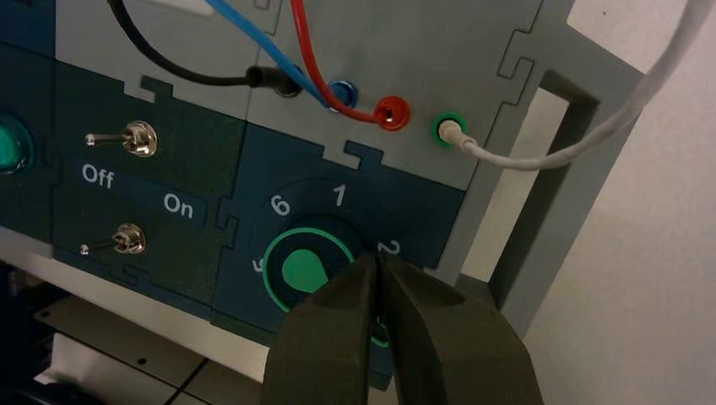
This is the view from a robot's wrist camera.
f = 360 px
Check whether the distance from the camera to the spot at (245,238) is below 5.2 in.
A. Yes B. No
B.
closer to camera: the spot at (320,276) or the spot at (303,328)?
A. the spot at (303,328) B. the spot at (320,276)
A.
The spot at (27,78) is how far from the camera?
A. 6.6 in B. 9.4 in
A.
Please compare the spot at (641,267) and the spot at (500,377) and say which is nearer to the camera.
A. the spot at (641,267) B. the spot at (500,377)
B.
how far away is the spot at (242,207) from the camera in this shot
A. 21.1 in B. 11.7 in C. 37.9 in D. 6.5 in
D.
